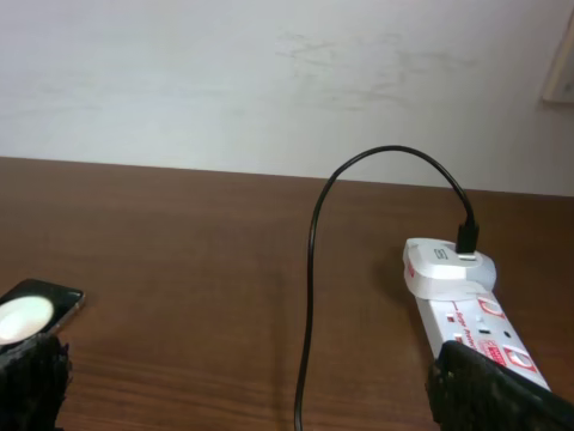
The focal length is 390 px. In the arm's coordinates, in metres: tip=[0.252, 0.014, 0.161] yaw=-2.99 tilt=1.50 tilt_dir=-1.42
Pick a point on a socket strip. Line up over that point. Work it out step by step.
Socket strip: pixel (471, 317)
Going straight down, the gripper lands: below the image
Offset right in the image ≈ 0.180 m
Offset up in the image ≈ 0.175 m
Image right, in the arm's axes = (cos(yaw), sin(yaw)) = (cos(-2.99), sin(-2.99)) = (-0.989, -0.151)
Image up, in the arm's axes = (-sin(yaw), cos(yaw)) = (0.151, -0.989)
Move = offset right × image right + offset up × image up = 0.180 × (-0.989, -0.151) + 0.175 × (0.151, -0.989) = (-0.152, -0.200) m
Target = tip + move = (0.252, 0.014) + (-0.152, -0.200) = (0.100, -0.186) m
Distance to move = √((-0.152)² + (-0.200)²) = 0.251 m
Lined up already (within 0.02 m)? 0.251 ≥ 0.02, so no
